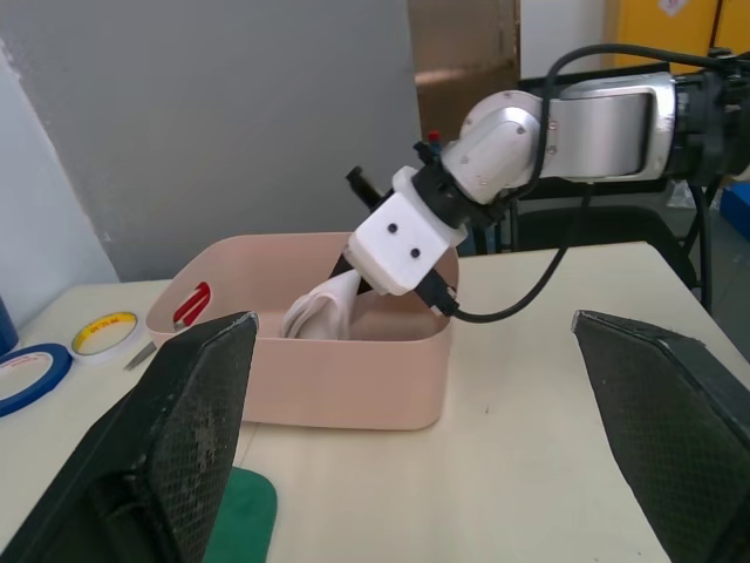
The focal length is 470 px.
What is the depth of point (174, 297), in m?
0.420
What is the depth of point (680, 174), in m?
0.267
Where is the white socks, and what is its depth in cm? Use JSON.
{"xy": [314, 318], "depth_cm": 36.0}
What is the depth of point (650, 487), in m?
0.074
